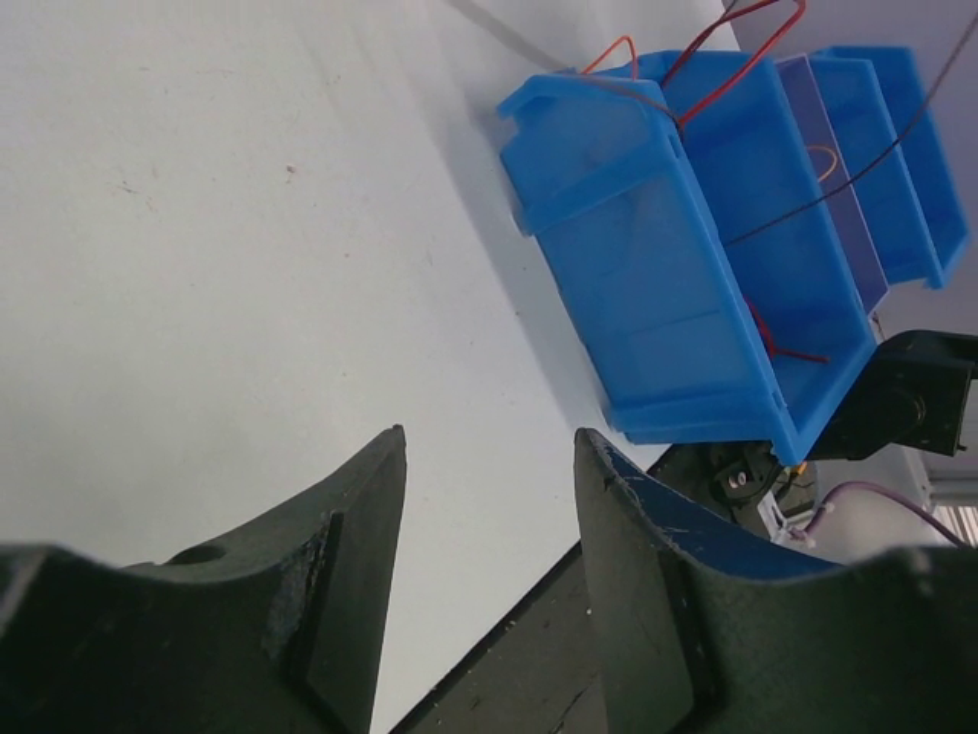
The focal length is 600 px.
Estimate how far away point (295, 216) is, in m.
0.28
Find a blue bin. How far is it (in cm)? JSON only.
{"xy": [633, 207], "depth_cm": 31.1}
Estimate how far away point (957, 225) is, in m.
0.60
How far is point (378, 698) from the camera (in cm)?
26.5
